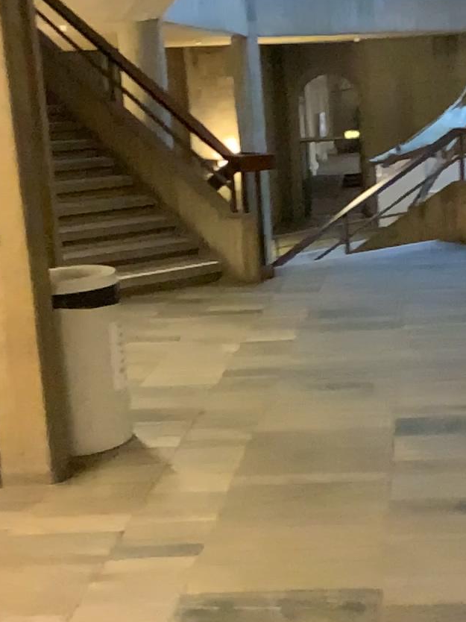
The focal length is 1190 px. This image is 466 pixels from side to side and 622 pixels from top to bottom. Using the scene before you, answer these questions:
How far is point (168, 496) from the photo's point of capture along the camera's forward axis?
436 centimetres

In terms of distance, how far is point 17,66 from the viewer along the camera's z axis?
14.4 feet

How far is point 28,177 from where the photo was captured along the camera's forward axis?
4519 mm

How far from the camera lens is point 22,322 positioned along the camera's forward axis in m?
4.55

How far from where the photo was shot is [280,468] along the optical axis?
453cm

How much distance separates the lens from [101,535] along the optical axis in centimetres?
405
